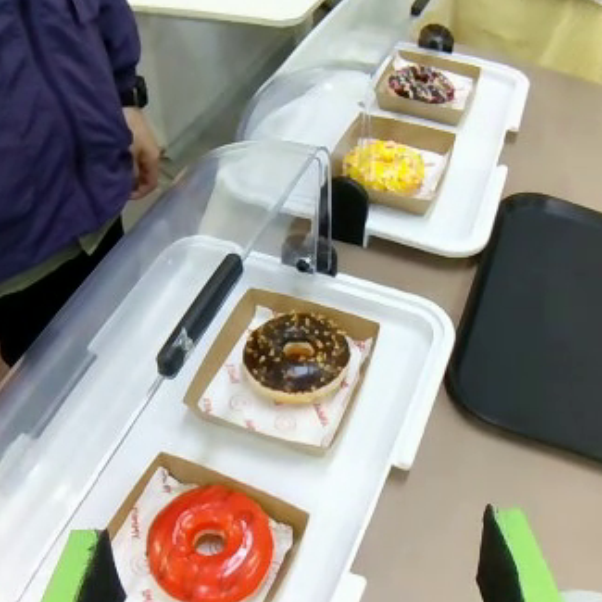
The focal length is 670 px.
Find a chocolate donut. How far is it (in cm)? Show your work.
Location: (297, 354)
Edges: (243, 357), (349, 357)
Size in pixels = 349 - 243 = 106 px
Real size: about 9.1 cm
Distance = focal length * real size / size in pixels = 670 * 9.1 / 106 = 57.5 cm
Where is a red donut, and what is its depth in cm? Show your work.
Location: (223, 515)
Edges: (149, 547), (273, 547)
Size in pixels = 273 - 149 = 124 px
Real size: about 8.8 cm
Distance = focal length * real size / size in pixels = 670 * 8.8 / 124 = 47.5 cm
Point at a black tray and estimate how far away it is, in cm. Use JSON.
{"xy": [582, 341], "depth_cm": 61.2}
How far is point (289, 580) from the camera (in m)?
0.469
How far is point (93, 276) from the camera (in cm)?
59.9
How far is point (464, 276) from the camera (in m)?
0.675
